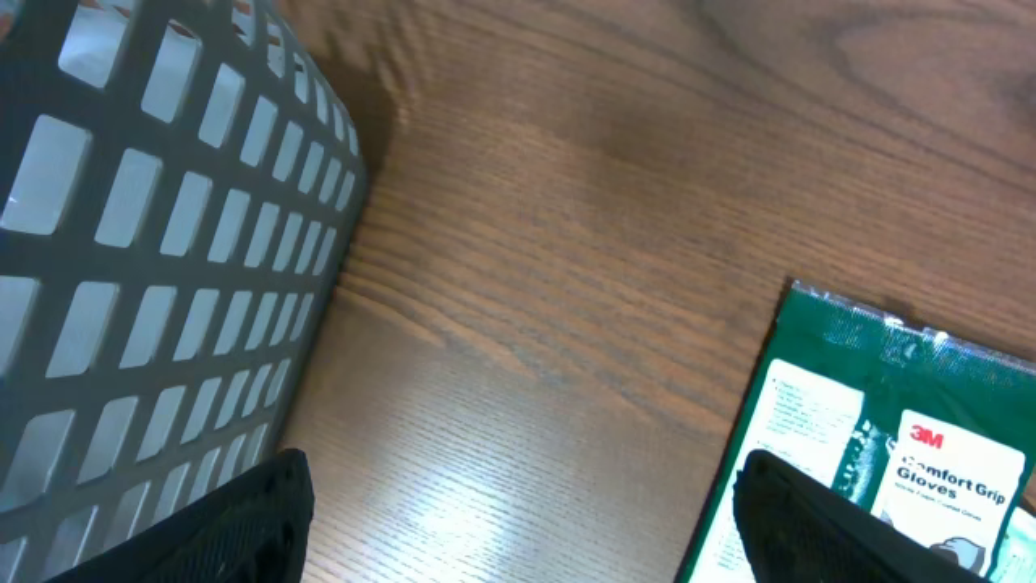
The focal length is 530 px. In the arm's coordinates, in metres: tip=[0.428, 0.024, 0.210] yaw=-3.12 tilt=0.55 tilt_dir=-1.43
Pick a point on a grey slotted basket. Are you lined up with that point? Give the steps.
Grey slotted basket: pixel (185, 177)
Spot straight below the gripper: (545, 381)
Offset right in the image ≈ -0.104 m
Offset up in the image ≈ 0.072 m
Image right, in the arm's axes = (cos(yaw), sin(yaw)) = (cos(-3.12), sin(-3.12)) = (-1.000, -0.022)
Image up, in the arm's axes = (-sin(yaw), cos(yaw)) = (0.022, -1.000)
Move = offset right × image right + offset up × image up = -0.104 × (-1.000, -0.022) + 0.072 × (0.022, -1.000) = (0.106, -0.070) m
Goal = tip + move = (0.428, 0.024) + (0.106, -0.070) = (0.534, -0.046) m
Length of the move = √(0.106² + (-0.070)²) = 0.127 m
Lined up (within 0.02 m)? 0.127 ≥ 0.02, so no
